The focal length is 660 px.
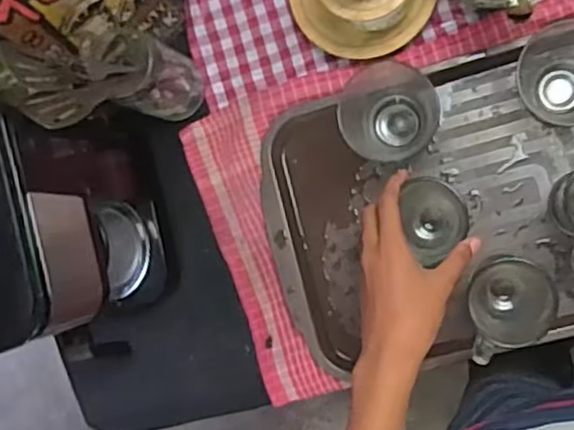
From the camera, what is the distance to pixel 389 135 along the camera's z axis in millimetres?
698

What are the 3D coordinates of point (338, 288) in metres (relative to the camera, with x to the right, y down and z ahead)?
(0.057, 0.080, 0.722)

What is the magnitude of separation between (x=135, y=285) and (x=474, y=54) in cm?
43.9

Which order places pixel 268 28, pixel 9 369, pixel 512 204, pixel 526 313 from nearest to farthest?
pixel 526 313, pixel 512 204, pixel 268 28, pixel 9 369

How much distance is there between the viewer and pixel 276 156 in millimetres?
733

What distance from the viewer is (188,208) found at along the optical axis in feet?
2.570

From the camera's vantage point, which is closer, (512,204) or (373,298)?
(373,298)

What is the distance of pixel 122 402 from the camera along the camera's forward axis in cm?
80.8

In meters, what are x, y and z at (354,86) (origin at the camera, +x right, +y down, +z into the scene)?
(0.063, -0.120, 0.611)

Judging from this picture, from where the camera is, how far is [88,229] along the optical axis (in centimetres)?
61.8

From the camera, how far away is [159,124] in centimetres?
76.6

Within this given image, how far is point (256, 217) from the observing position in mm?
751

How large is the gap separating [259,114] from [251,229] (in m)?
0.129

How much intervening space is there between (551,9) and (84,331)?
575 millimetres

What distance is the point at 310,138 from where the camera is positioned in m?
0.726

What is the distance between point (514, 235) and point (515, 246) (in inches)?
0.46

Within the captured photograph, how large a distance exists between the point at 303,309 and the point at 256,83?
25.8 centimetres

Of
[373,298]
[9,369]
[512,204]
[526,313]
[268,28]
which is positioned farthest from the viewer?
[9,369]

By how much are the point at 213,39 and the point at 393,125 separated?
23.4 cm

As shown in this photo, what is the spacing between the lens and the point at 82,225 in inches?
24.08

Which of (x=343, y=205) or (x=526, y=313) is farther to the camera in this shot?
(x=343, y=205)

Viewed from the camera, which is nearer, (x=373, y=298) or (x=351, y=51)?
(x=373, y=298)

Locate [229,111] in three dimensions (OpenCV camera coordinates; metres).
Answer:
(-0.063, -0.117, 0.764)
